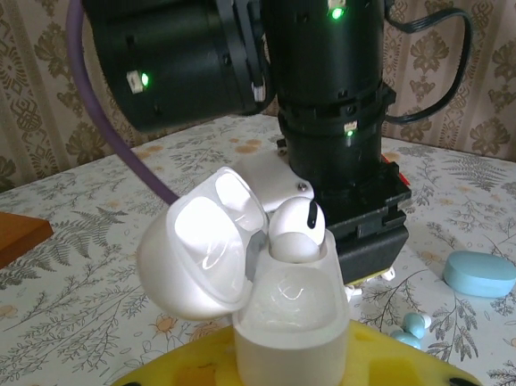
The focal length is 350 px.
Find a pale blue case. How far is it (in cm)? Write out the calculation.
Pixel: (481, 274)
Edge pixels: (476, 296), (483, 253)
Span in pixels = sqrt((483 - 476)^2 + (296 - 253)^2) = 44 px
Real span: about 4.1 cm
Depth = focal length * real span / span in pixels = 350 * 4.1 / 44 = 32.6 cm
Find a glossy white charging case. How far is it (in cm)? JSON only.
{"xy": [289, 312], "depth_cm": 6.1}
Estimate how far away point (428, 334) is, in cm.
27.2
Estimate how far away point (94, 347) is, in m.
0.254
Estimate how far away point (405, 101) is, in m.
0.702
